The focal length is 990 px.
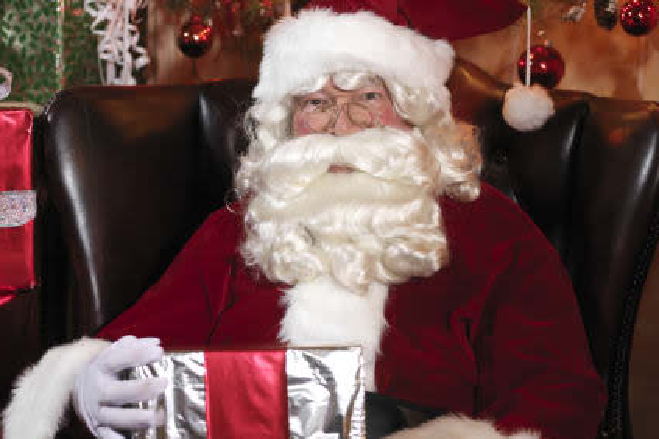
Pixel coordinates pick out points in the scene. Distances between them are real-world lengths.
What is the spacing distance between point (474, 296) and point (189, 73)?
235 cm

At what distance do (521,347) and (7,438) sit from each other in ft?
3.13

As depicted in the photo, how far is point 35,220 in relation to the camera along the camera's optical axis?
246 cm

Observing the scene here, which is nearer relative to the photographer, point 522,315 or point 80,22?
point 522,315

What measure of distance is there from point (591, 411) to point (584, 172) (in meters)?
0.63

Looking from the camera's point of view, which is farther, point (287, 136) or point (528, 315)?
point (287, 136)

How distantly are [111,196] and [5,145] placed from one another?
1.32 feet

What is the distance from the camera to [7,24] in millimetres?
3185

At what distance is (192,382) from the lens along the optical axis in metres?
1.45

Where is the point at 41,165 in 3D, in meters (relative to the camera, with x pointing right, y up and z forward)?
(-0.72, 0.13, 2.48)

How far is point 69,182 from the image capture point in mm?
2182

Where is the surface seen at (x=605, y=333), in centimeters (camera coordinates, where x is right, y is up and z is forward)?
(59, -24, 208)

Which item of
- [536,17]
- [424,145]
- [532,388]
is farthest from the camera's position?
[536,17]

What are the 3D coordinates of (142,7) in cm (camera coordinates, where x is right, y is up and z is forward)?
(-65, 74, 349)

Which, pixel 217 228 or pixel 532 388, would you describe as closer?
pixel 532 388

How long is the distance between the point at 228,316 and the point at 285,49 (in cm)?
62

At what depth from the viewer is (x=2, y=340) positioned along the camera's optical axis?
240 cm

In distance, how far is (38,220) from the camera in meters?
2.48

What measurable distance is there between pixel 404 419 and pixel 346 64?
79 centimetres

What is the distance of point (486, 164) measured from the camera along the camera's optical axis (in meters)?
2.39

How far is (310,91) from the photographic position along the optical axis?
219cm

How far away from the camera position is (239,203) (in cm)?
235

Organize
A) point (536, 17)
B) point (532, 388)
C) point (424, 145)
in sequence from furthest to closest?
1. point (536, 17)
2. point (424, 145)
3. point (532, 388)
